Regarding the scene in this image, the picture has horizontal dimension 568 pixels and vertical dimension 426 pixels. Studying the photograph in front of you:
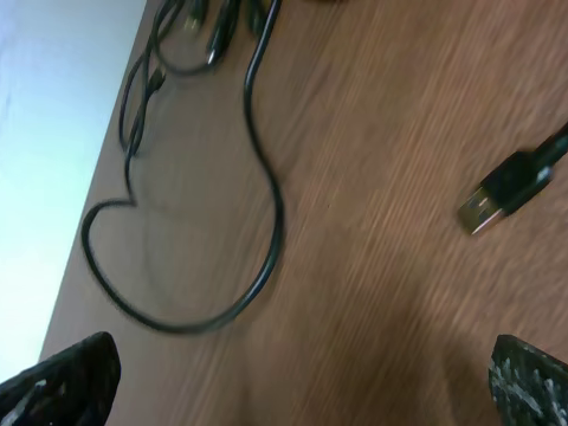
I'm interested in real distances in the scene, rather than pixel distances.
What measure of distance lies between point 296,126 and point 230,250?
0.09m

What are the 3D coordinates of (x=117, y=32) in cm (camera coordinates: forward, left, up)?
(52.4, 22.2, 24.2)

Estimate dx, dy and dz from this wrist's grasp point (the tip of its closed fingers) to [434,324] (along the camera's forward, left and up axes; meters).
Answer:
(0.052, -0.054, -0.009)

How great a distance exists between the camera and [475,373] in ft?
0.43

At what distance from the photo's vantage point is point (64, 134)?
20.75 inches

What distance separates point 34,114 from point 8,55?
0.231 ft

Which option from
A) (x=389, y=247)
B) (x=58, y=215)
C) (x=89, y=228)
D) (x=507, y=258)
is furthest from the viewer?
(x=58, y=215)

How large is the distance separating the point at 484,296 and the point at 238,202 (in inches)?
6.72

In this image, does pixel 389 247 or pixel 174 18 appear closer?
pixel 389 247

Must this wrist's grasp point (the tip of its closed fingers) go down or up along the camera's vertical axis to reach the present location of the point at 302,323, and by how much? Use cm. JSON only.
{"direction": "down", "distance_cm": 2.3}

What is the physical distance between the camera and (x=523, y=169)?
127 millimetres

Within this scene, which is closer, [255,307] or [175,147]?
[255,307]

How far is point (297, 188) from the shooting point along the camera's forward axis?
22.3 cm

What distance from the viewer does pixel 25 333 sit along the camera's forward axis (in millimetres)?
580

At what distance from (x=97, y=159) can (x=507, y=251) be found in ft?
1.82

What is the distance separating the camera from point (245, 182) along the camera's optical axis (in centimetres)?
26.4

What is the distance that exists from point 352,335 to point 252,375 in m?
0.08

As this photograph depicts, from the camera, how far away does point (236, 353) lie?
9.34 inches

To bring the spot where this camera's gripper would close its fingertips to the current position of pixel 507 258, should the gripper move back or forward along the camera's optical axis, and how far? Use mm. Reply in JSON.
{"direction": "forward", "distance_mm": 37}

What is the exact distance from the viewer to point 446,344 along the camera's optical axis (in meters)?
0.14

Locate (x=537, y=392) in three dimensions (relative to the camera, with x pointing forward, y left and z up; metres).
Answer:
(0.073, -0.051, -0.036)

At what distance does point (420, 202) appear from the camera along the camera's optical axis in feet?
0.53

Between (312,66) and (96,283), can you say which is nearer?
(312,66)

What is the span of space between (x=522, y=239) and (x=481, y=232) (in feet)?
0.05

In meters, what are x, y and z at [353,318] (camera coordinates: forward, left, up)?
(0.177, -0.032, -0.049)

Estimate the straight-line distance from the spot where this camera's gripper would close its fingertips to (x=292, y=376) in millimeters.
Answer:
115

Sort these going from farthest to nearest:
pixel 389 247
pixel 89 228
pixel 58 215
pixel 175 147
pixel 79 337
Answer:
pixel 58 215, pixel 89 228, pixel 79 337, pixel 175 147, pixel 389 247
